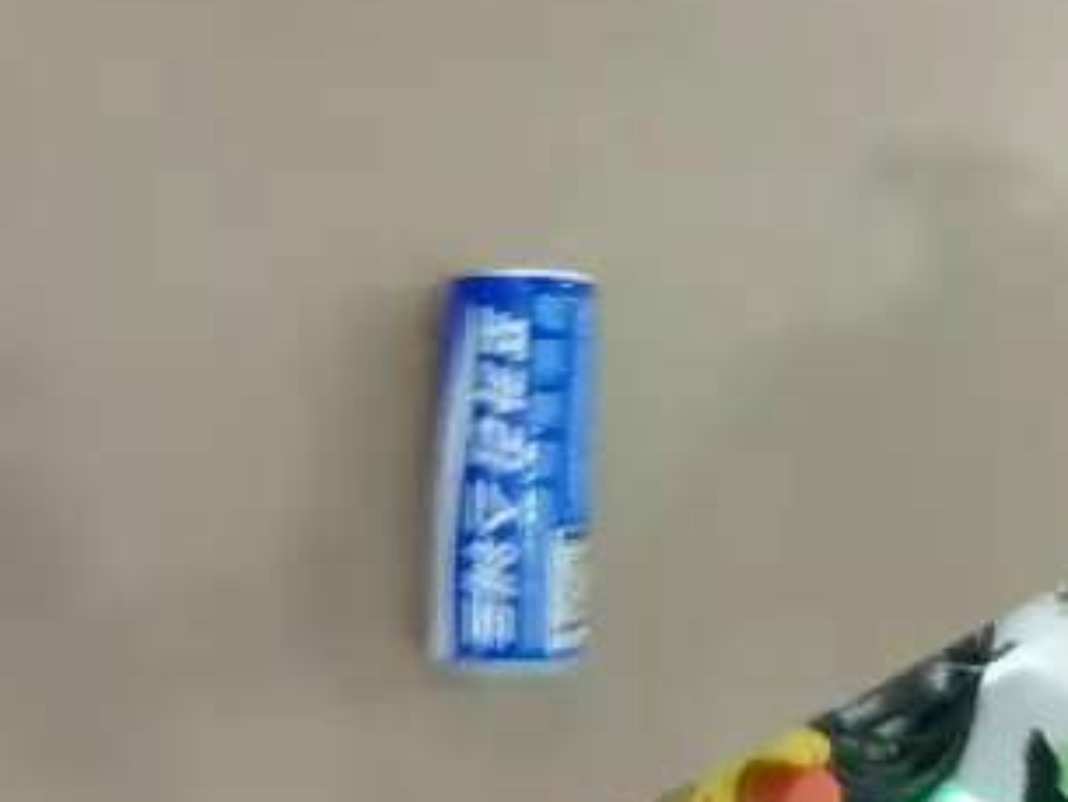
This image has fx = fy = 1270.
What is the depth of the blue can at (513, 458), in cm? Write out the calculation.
Real size ≈ 13.3 cm
Edge pixels: (507, 671), (519, 272)
Apparent size = √((519 - 507)² + (671 - 272)²) = 399 px
Distance = focal length · real size / apparent size = 1270 · 13.3 / 399 = 42.3 cm
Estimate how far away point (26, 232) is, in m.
0.38
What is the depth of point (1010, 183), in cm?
61.9
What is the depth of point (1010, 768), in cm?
74.0
